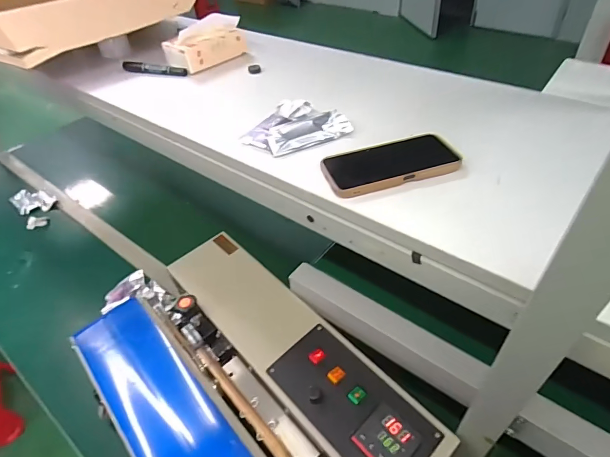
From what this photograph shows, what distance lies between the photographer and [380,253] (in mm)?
431

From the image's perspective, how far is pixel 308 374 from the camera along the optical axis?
56.0 centimetres

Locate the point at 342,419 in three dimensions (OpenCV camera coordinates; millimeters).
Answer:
(51, 256, 510)

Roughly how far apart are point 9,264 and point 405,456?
3.907ft

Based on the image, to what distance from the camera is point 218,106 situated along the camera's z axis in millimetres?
633

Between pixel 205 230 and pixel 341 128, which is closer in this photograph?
pixel 341 128

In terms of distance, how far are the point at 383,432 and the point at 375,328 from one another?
0.449 ft

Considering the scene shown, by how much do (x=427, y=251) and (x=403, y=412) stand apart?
0.250m

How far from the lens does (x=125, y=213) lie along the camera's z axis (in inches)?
52.43

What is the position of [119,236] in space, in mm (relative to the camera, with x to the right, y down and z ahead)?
(-561, 25, 1177)

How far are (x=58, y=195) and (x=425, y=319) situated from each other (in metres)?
1.330

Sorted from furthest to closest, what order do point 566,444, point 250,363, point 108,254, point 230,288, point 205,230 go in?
point 205,230 → point 108,254 → point 230,288 → point 250,363 → point 566,444

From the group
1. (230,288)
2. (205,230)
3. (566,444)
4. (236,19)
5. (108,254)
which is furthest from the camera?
(205,230)

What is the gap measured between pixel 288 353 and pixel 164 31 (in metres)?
0.744

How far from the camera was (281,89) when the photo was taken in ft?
2.174

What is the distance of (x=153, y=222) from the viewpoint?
4.308 ft

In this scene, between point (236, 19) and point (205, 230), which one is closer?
point (236, 19)

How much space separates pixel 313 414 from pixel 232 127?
0.427m

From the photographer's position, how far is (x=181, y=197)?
4.208 ft

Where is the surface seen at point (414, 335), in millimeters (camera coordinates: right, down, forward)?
(156, 153, 539)

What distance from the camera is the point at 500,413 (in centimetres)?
41.2

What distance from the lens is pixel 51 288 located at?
1092mm
